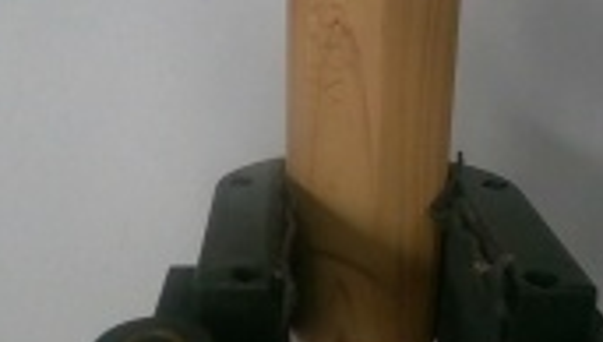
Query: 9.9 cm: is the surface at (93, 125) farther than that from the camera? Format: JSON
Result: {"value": true}
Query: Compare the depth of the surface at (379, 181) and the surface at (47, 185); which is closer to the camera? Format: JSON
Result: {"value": "surface at (379, 181)"}
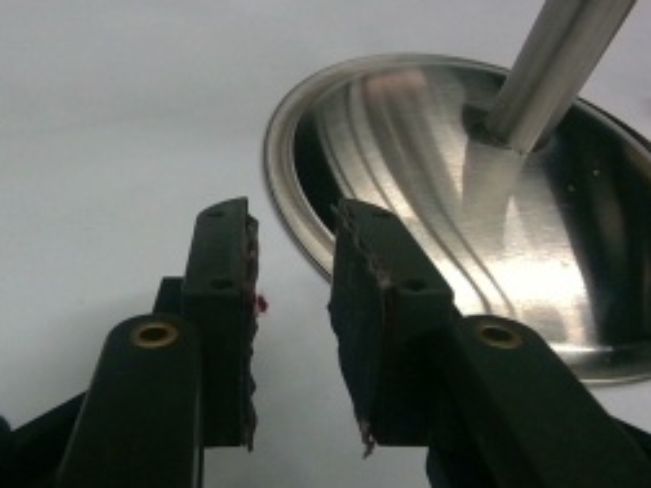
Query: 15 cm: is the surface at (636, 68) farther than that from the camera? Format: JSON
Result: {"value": true}
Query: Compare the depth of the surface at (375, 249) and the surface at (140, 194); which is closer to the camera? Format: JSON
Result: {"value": "surface at (375, 249)"}
